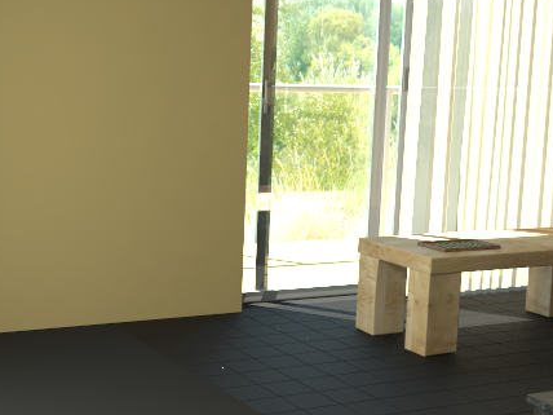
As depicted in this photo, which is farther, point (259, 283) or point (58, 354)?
point (259, 283)

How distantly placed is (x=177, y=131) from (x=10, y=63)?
786 mm

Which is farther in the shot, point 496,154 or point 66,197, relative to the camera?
point 496,154

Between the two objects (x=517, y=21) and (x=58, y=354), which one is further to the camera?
(x=517, y=21)

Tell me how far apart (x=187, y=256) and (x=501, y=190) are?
1.74 meters

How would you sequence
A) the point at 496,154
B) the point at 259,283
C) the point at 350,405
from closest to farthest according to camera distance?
the point at 350,405
the point at 259,283
the point at 496,154

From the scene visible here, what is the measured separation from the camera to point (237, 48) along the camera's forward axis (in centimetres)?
504

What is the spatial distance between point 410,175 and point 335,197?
0.38 meters

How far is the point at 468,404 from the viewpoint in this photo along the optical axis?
398cm

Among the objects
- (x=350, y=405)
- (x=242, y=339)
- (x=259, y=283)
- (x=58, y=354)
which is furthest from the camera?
(x=259, y=283)

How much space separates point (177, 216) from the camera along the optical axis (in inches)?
197

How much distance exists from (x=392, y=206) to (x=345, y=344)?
127 cm

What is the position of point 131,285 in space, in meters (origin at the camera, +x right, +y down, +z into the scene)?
(-0.63, 0.34, 4.94)

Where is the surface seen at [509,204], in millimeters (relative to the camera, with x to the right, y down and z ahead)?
(1185, -12, 5870)

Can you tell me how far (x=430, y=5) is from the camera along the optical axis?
18.0 feet

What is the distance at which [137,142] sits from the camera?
191 inches

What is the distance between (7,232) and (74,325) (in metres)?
0.51

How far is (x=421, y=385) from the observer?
4171mm

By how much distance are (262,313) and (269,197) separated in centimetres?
57

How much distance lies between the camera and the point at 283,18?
17.5 feet

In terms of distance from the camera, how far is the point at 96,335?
4697 mm

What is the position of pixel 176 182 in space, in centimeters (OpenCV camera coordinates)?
(-44, -11, 498)

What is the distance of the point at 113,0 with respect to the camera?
4.72m
